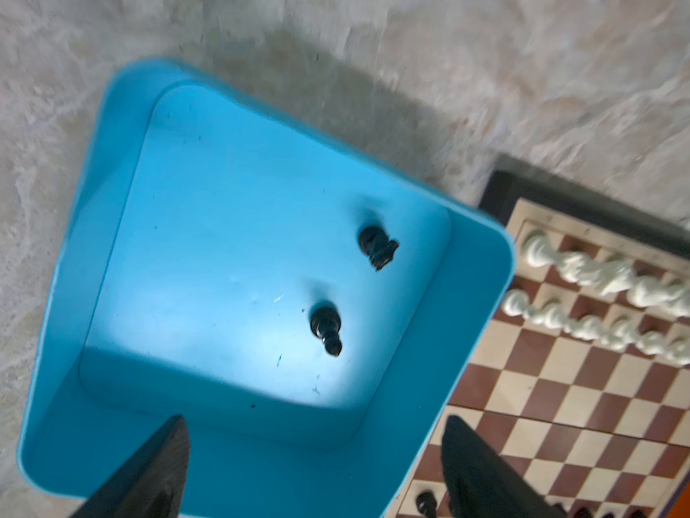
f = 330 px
Relative to the gripper, how far over to the left or right is the blue tray at (208, 219) (centimetres)? No need to be exact. Number only. Use signs: + is right.
=> -6
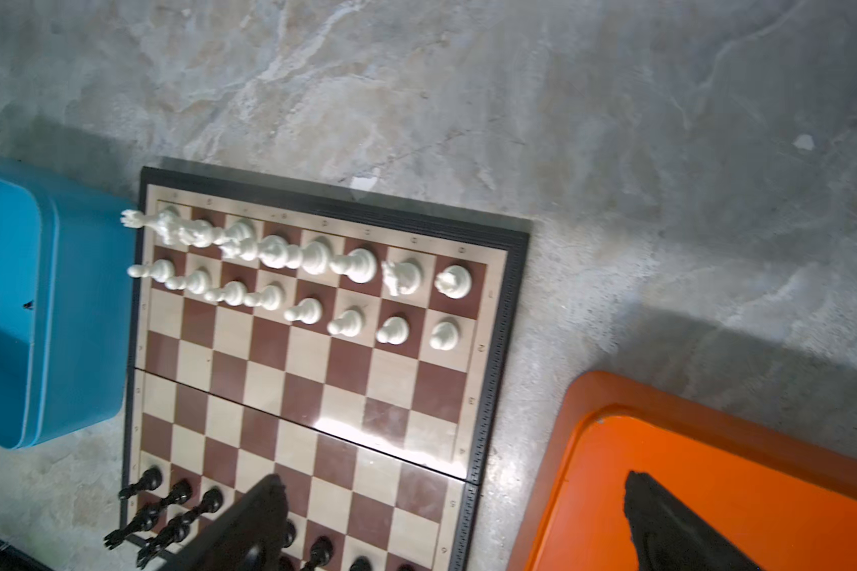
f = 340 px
Relative to the gripper, how far over to the left or right is the board at (311, 387) (centimetres)? No need to be exact. Number only. Count right as positive.
=> -9
